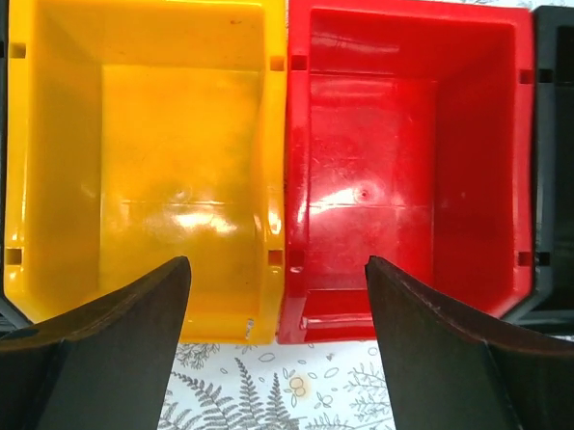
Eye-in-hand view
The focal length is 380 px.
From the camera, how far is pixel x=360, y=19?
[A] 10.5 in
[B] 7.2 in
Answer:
B
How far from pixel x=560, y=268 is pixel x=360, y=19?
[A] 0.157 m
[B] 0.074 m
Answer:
A
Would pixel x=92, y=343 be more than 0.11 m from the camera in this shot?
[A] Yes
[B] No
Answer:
B
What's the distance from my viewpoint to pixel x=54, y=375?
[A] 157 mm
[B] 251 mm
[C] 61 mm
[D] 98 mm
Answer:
C
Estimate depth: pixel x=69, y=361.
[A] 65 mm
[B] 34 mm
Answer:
A
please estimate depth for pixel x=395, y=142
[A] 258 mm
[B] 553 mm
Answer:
A
